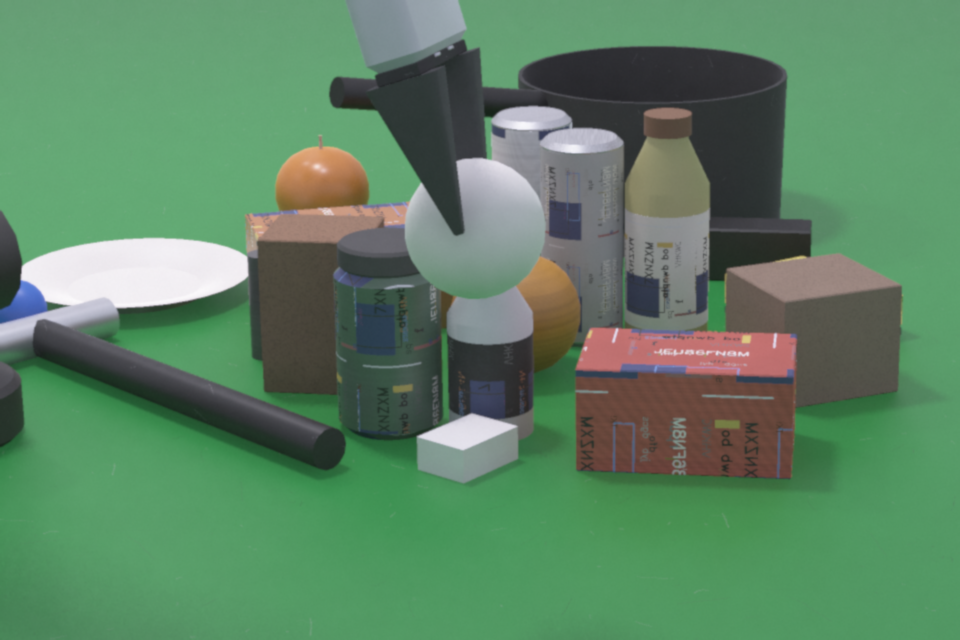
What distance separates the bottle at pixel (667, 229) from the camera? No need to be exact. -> approximately 155 centimeters
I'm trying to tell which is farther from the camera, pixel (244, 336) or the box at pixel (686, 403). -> pixel (244, 336)
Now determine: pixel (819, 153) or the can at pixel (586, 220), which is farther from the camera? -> pixel (819, 153)
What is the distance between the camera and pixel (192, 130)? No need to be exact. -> approximately 217 centimeters
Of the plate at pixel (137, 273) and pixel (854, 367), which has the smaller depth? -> pixel (854, 367)
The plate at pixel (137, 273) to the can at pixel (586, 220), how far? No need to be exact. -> approximately 36 centimeters
